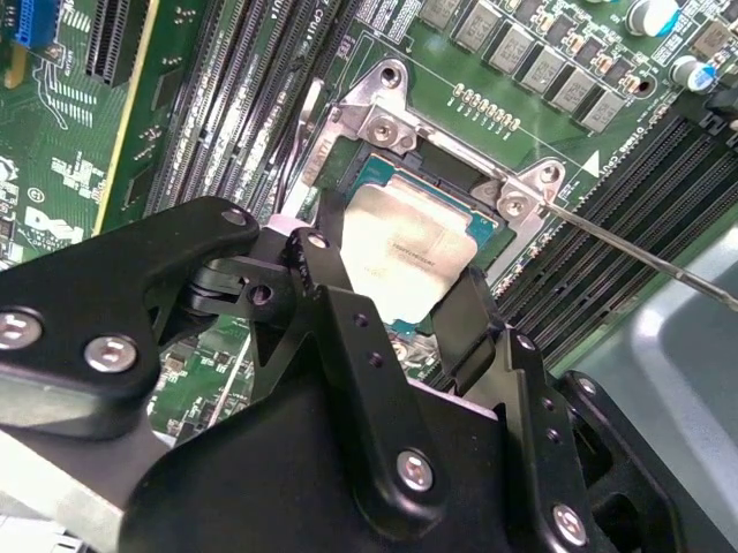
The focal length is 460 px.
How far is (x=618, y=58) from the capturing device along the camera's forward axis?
0.121 m

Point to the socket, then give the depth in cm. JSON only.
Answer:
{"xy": [445, 174], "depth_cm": 14.1}

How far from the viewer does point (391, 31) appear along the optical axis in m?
0.119

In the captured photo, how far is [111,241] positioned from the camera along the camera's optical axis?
0.258 feet

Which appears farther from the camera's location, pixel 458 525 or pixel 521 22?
pixel 521 22

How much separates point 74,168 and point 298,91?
3.05 inches

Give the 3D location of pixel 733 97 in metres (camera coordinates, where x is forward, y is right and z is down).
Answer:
(0.110, 0.089, -0.043)

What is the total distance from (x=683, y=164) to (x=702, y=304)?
0.051m

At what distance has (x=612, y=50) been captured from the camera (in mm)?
120

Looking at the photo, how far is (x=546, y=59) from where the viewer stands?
115 mm

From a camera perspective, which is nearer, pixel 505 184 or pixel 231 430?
pixel 231 430

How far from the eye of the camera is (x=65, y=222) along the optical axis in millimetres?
155

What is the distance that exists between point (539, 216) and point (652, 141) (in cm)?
3.8

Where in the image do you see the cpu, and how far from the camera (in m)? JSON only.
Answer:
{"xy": [415, 252], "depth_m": 0.144}

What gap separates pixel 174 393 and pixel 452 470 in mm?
164

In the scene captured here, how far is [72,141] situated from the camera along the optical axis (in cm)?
13.8

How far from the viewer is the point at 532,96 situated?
0.127 m

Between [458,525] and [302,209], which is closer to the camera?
[458,525]

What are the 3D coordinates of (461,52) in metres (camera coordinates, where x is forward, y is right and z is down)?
(0.121, 0.025, -0.059)
